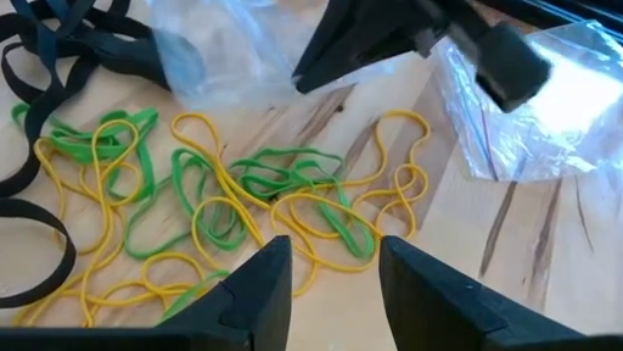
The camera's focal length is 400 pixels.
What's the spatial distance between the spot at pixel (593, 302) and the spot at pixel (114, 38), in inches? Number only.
15.2
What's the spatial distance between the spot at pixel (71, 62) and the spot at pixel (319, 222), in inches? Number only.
8.6
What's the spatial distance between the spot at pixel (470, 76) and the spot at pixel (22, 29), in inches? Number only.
14.8
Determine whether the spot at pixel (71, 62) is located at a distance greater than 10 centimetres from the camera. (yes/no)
Yes
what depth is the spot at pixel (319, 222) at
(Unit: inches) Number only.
9.9
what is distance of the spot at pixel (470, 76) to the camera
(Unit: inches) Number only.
15.0
